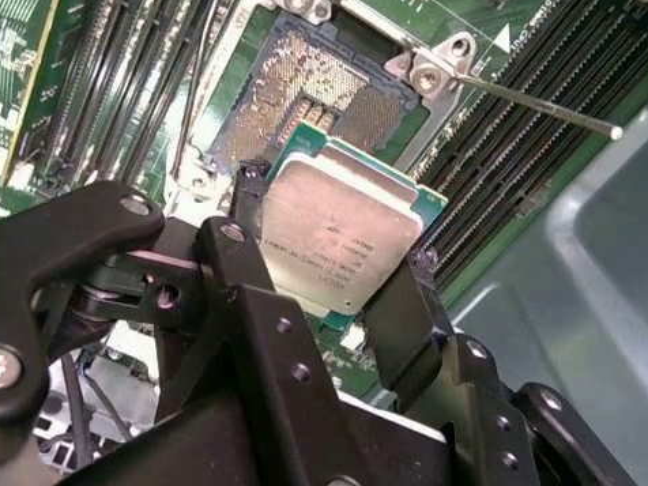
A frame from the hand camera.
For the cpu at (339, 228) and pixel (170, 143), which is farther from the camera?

Pixel (170, 143).

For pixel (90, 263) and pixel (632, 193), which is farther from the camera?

Pixel (632, 193).

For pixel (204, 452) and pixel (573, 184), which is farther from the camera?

Pixel (573, 184).

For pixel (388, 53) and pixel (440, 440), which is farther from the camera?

Pixel (388, 53).

